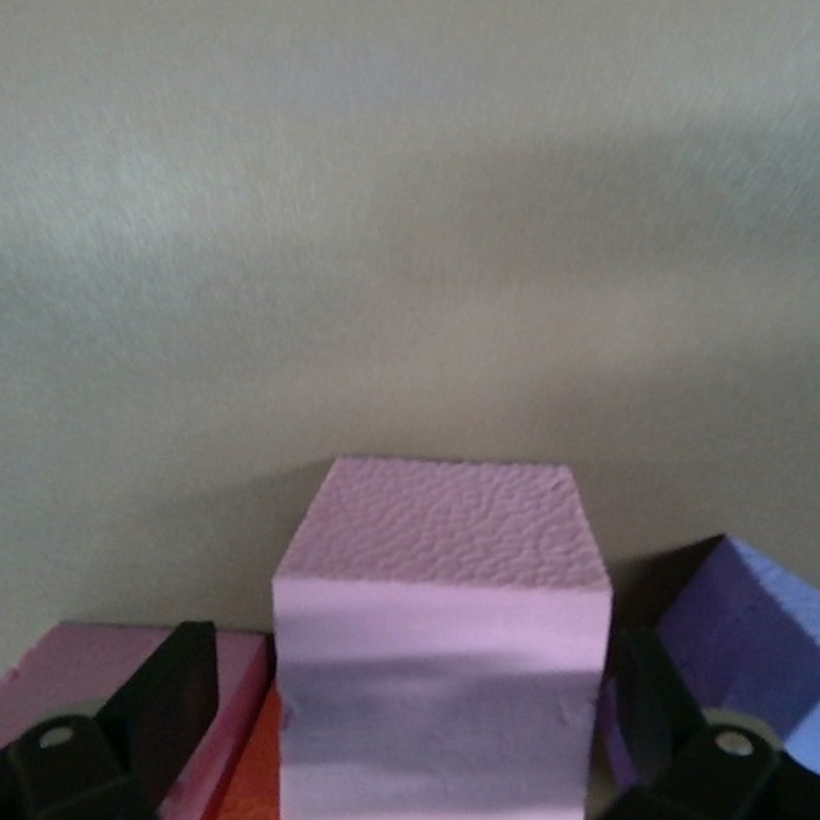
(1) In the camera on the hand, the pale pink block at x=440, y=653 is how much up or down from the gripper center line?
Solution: 2.2 cm up
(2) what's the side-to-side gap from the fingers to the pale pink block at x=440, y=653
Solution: 0.7 cm right
